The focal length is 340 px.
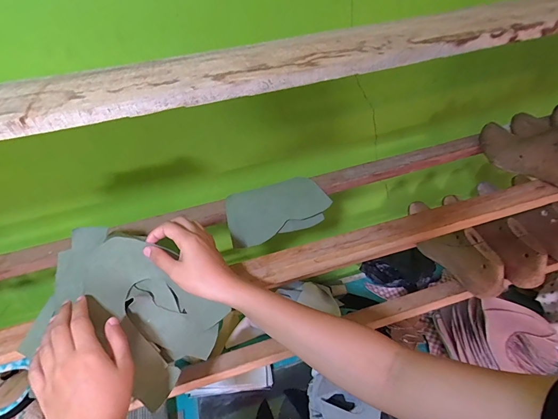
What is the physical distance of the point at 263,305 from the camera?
1.258 feet

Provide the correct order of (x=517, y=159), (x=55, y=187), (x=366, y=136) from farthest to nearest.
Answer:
1. (x=366, y=136)
2. (x=55, y=187)
3. (x=517, y=159)

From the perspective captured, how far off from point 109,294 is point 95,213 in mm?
373

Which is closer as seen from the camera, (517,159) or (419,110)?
(517,159)

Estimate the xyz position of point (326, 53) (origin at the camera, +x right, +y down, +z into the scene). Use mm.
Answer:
(50, -165, 360)

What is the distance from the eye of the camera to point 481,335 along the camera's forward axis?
75.9cm

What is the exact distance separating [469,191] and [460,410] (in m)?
0.88

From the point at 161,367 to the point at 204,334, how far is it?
0.199ft

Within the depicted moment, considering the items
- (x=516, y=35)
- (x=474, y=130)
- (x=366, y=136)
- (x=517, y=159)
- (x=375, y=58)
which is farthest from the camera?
(x=474, y=130)

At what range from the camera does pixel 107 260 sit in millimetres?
407

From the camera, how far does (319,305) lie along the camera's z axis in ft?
2.88

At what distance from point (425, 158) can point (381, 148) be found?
0.909ft

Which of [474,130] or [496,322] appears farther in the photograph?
[474,130]

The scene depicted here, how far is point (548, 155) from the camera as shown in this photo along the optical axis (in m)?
0.54

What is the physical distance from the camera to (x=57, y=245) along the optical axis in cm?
54.7

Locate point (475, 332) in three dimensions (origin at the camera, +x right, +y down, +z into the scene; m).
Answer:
(0.440, 0.276, 0.765)

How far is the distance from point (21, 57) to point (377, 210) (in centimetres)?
80.8

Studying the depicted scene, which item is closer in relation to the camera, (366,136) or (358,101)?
(358,101)

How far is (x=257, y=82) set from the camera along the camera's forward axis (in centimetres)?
32.2

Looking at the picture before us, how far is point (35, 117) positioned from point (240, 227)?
13.00 inches

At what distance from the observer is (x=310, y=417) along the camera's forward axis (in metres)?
0.70

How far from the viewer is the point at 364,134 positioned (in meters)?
0.77

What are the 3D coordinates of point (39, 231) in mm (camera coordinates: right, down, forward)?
(-484, 45, 690)
